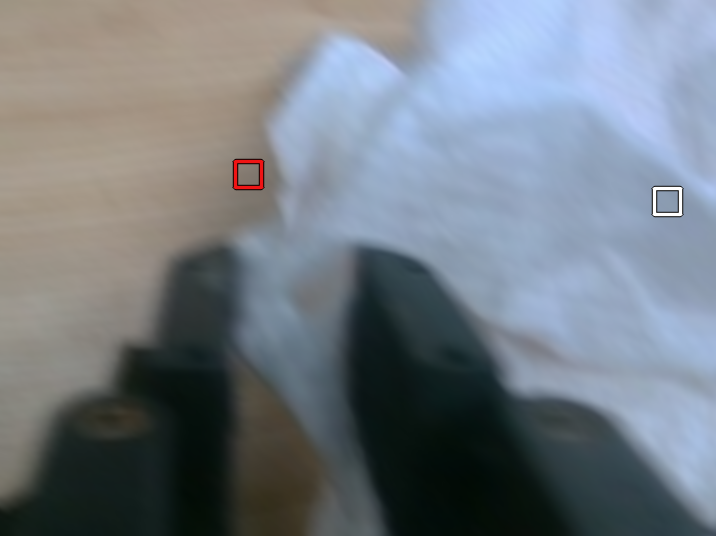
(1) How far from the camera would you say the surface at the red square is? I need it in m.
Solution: 0.148
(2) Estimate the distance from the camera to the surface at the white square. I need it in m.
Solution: 0.147
